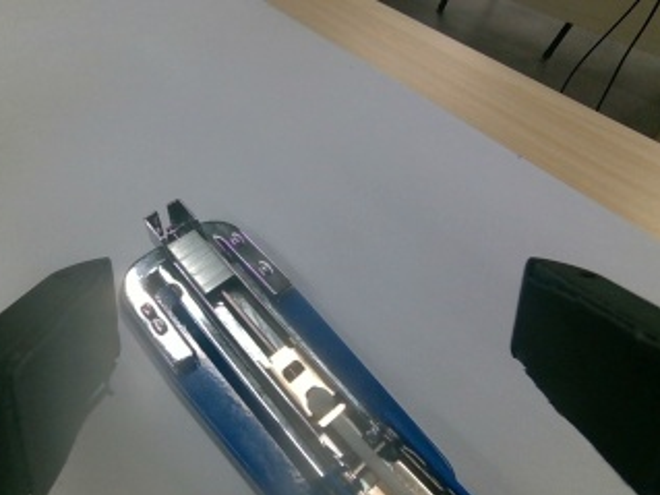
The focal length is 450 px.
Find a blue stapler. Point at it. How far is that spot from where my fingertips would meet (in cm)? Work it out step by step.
Where the fingertips would meet: pixel (310, 274), depth ≈ 11.2 cm
Blue stapler: pixel (319, 438), depth ≈ 12.4 cm
Forward = object depth − fingertip depth = 12.4 − 11.2 = 1.2 cm
Right of the fingertips ≈ 0.4 cm
Down from the fingertips ≈ 4.6 cm
Total distance = √(forward² + right² + down²) = √(1.2² + 0.4² + 4.6²) = 4.8 cm
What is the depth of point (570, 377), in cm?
8.0
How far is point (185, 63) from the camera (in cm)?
27.7
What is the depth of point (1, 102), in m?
0.26
